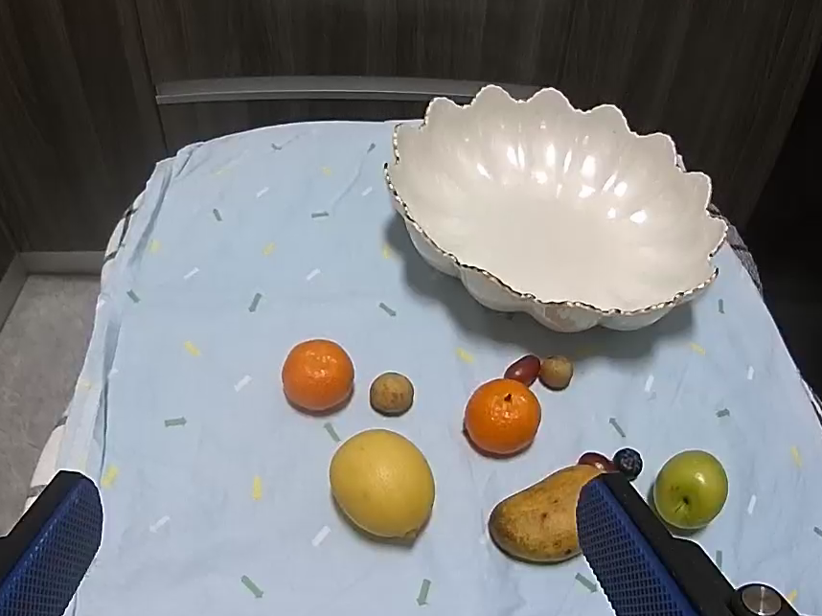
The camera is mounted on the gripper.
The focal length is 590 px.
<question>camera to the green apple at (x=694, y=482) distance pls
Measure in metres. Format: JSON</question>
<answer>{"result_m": 0.287}</answer>
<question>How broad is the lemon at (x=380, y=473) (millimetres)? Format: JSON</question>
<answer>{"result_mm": 54}</answer>
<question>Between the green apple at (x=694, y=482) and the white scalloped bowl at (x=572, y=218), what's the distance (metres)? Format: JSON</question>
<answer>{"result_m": 0.277}</answer>
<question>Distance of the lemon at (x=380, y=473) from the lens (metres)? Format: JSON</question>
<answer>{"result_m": 0.295}</answer>
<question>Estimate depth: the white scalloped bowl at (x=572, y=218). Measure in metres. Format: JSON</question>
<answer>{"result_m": 0.496}</answer>
